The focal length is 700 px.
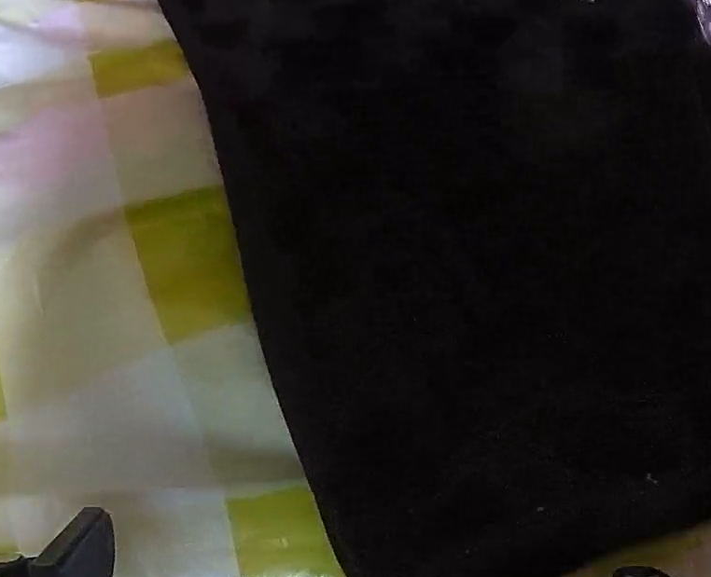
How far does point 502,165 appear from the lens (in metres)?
0.211

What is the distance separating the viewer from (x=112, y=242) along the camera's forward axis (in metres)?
0.213

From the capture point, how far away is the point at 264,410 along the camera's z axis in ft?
0.617

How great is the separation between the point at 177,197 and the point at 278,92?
0.054m

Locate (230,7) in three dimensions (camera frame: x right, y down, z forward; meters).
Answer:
(-0.049, -0.121, 0.276)

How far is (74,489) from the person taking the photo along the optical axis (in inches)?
6.85

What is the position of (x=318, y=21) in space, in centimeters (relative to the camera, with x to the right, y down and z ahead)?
(-1.2, -10.8, 26.7)

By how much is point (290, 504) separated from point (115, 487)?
4.9 centimetres

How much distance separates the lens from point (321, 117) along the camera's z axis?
0.234m

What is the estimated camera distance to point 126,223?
21.6 centimetres

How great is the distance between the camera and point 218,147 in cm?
22.8

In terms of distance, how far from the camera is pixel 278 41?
259 millimetres

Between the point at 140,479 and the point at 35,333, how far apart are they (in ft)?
0.199

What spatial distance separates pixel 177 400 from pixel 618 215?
0.472ft

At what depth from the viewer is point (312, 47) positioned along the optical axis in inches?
10.13

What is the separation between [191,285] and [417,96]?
105 millimetres

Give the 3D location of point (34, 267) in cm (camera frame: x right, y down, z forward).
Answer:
(-10.3, -0.8, 20.7)
